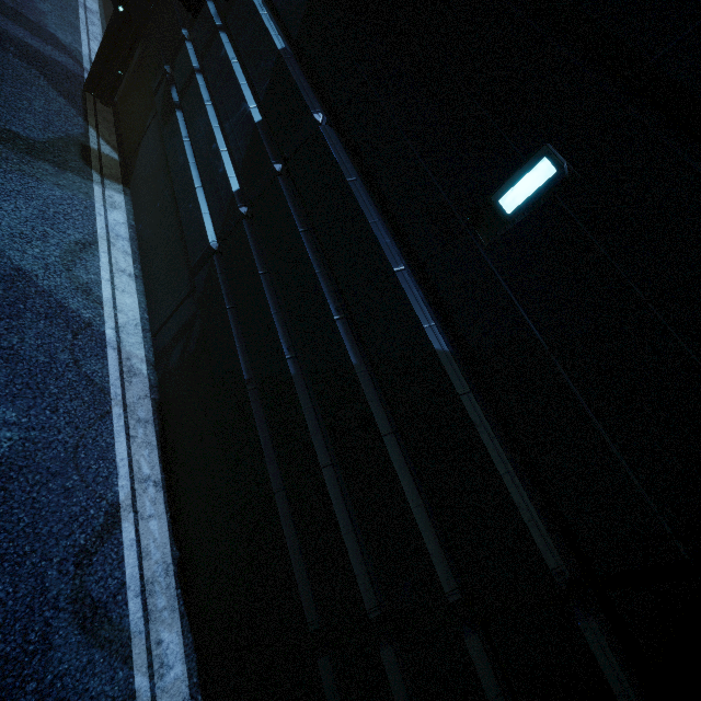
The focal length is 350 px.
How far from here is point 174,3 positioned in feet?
29.2

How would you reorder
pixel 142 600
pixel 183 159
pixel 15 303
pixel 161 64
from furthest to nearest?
pixel 161 64 → pixel 183 159 → pixel 15 303 → pixel 142 600

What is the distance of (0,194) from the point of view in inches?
283

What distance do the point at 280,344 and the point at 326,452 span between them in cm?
161

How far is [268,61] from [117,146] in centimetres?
747

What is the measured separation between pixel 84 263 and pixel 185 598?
7.08 meters

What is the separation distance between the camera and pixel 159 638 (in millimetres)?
5352

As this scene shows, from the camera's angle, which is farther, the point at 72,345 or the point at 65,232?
the point at 65,232

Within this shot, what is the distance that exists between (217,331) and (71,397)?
2950 millimetres

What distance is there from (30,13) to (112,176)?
6.59m

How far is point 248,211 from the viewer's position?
19.7 feet

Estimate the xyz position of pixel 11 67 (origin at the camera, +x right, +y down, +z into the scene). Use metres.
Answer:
(-8.86, -7.40, 9.16)

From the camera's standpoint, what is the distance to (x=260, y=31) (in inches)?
243

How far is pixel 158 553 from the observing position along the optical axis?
5.91 m

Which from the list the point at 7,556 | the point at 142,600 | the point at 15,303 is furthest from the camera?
the point at 15,303

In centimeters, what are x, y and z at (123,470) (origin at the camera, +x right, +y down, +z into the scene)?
(-401, 211, 618)

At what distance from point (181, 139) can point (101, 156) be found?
4.07 meters

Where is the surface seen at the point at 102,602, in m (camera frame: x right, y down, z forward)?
(-3.61, 3.67, 5.10)

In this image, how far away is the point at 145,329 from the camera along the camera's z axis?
26.2ft

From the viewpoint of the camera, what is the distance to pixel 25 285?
6613mm

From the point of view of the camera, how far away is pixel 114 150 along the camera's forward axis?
1036cm

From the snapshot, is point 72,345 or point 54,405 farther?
point 72,345
